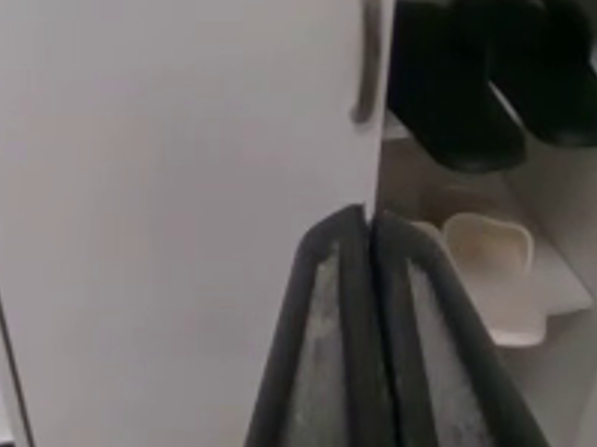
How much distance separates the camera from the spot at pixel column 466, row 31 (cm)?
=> 78.6 cm
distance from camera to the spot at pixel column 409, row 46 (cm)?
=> 76.8 cm
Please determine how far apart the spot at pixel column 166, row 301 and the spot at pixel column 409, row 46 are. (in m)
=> 0.279 m
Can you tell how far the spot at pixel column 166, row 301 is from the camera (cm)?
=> 65.3 cm
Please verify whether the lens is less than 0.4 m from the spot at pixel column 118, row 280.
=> no
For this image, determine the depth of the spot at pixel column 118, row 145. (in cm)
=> 56.8 cm
